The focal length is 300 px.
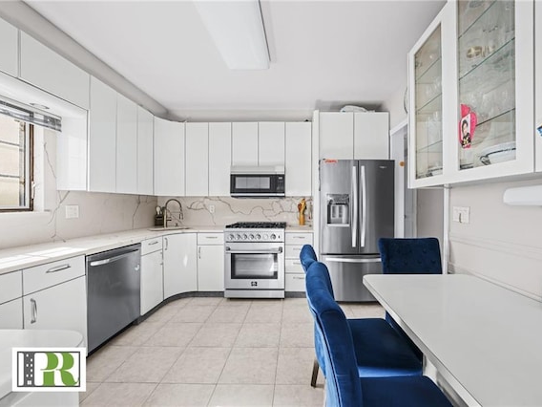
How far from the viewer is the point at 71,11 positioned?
7.23ft

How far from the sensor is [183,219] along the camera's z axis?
4539 millimetres

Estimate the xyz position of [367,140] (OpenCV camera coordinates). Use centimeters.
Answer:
(127, -82, 382)

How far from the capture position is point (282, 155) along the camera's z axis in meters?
4.09

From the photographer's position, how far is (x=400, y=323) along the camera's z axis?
1.12m

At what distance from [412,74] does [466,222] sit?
3.56 ft

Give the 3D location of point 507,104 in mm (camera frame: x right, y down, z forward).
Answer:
(989, -413, 1196)

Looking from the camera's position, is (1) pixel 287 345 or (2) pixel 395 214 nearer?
(1) pixel 287 345

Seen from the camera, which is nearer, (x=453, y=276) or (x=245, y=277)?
(x=453, y=276)

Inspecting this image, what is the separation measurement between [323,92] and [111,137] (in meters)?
2.42

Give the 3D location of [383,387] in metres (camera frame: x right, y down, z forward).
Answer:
(0.43, 0.69, 1.10)

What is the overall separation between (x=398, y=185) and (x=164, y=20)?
2.95 m

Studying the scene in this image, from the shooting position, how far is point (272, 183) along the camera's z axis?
13.1 ft

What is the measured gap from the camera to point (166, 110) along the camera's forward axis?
4.47m

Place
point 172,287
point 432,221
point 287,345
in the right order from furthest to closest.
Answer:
point 172,287 → point 432,221 → point 287,345

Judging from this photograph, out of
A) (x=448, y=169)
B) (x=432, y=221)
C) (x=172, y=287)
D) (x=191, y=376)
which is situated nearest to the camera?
(x=448, y=169)

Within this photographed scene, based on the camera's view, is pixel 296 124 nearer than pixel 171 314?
No

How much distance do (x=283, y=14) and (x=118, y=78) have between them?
2076 millimetres

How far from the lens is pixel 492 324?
1.02 meters

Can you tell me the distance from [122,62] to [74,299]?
2.20 m

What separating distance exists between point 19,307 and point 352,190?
3.08 m

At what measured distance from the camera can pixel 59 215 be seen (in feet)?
8.95

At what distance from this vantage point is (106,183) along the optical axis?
9.40ft
